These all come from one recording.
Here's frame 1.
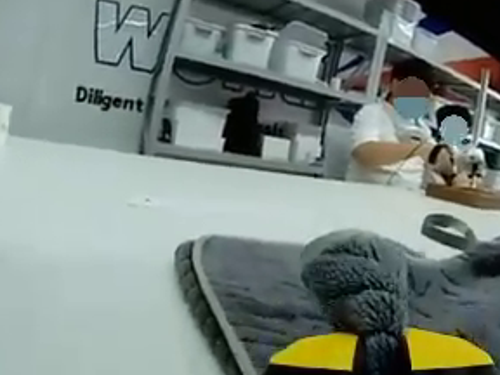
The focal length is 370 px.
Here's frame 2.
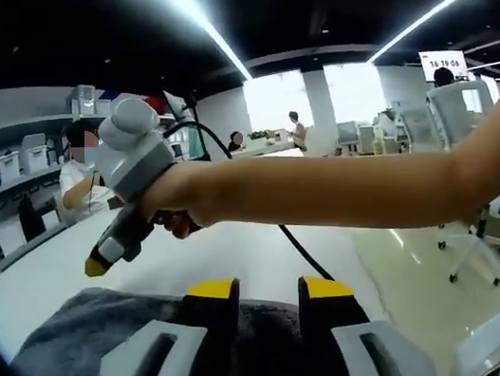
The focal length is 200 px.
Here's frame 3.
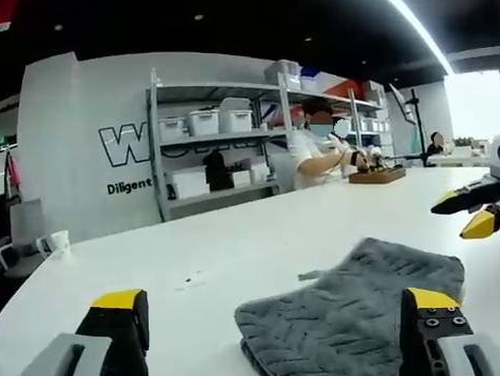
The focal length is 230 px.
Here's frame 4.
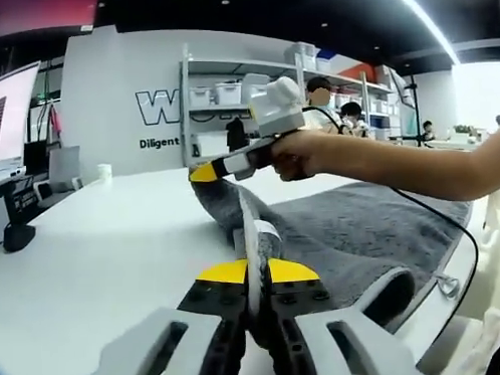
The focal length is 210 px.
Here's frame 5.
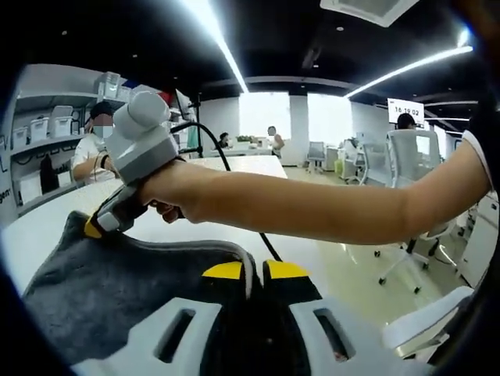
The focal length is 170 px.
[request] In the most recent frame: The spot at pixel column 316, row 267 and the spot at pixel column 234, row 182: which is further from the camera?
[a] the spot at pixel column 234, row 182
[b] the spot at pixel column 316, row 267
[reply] [b] the spot at pixel column 316, row 267
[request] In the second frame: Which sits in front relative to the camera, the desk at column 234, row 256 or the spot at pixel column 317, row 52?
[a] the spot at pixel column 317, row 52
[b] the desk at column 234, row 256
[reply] [b] the desk at column 234, row 256
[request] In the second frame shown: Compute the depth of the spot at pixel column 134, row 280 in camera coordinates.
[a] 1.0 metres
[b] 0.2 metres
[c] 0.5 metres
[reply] [b] 0.2 metres
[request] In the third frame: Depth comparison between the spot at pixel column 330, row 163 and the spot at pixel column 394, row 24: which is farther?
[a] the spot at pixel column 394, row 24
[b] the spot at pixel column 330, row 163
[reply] [a] the spot at pixel column 394, row 24
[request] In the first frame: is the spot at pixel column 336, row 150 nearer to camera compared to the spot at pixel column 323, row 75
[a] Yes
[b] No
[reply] [a] Yes
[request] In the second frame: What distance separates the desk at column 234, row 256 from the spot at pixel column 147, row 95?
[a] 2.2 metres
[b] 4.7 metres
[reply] [b] 4.7 metres
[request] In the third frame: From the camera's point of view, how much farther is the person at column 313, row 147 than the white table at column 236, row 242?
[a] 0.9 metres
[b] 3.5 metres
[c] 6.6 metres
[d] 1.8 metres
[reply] [a] 0.9 metres
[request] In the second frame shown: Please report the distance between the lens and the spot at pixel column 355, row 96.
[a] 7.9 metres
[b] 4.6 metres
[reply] [b] 4.6 metres
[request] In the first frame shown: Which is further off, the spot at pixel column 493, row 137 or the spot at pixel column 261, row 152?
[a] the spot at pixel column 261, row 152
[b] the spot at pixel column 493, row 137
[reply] [b] the spot at pixel column 493, row 137
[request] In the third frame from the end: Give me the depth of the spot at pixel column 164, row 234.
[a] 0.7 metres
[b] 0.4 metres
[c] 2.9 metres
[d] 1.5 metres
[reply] [a] 0.7 metres
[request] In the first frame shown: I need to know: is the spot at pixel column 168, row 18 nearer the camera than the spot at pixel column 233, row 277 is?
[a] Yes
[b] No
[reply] [b] No
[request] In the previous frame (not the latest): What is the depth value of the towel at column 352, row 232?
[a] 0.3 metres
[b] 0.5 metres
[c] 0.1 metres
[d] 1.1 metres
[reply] [a] 0.3 metres
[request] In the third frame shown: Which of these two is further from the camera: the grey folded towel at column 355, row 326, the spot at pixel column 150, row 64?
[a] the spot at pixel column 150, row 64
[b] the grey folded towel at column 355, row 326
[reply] [a] the spot at pixel column 150, row 64
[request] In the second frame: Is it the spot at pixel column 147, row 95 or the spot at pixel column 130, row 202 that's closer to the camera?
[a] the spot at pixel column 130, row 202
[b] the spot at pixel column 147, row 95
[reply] [a] the spot at pixel column 130, row 202
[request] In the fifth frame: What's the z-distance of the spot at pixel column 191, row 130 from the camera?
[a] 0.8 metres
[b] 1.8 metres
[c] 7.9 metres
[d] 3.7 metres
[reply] [b] 1.8 metres
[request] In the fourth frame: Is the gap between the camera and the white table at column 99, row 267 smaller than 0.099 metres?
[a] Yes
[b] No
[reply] [b] No
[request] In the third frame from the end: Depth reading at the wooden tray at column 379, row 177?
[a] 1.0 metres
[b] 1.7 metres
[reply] [a] 1.0 metres
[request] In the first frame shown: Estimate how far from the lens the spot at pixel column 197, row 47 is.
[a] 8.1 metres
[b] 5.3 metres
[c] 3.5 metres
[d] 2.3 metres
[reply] [d] 2.3 metres
